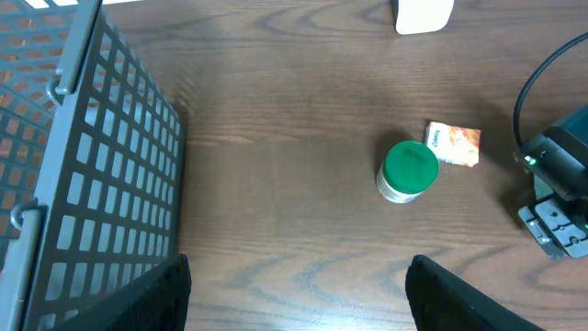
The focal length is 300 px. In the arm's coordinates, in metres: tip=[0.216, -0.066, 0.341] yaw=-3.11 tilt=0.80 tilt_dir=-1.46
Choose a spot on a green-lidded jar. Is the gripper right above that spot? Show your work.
Green-lidded jar: at (409, 169)
Where the gripper would land: (315, 272)
Offset right in the picture ≈ 0.121 m
Offset up in the picture ≈ 0.121 m
Picture right, in the arm's axes = (cos(yaw), sin(yaw)) = (cos(-3.11), sin(-3.11)) = (-1.000, -0.032)
Picture up, in the arm's axes = (-sin(yaw), cos(yaw)) = (0.032, -1.000)
Move = offset right × picture right + offset up × picture up = 0.121 × (-1.000, -0.032) + 0.121 × (0.032, -1.000) = (-0.117, -0.125) m
New position = tip + move = (0.216, -0.066) + (-0.117, -0.125) = (0.099, -0.191) m
Distance to move = √((-0.117)² + (-0.125)²) = 0.171 m
Lined up (within 0.02 m)? 0.171 ≥ 0.02, so no
